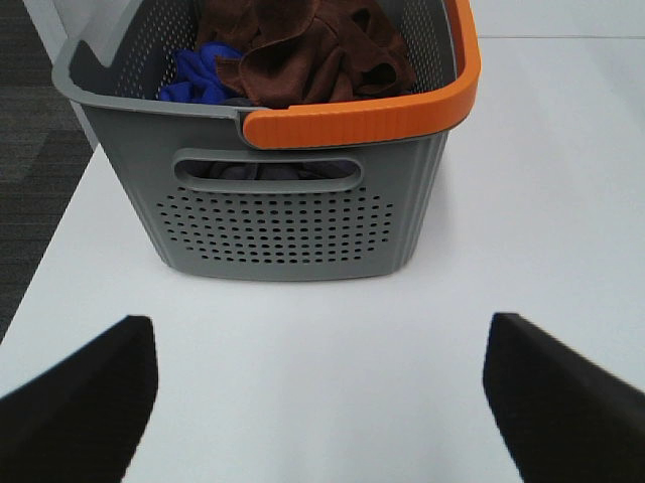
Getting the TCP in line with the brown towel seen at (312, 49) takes 2mm to the left and 57mm up.
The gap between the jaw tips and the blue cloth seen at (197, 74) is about 417mm.
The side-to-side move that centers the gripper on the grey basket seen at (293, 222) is 16mm to the left.
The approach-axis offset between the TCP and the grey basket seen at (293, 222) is 234mm.
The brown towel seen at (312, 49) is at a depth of 416mm.
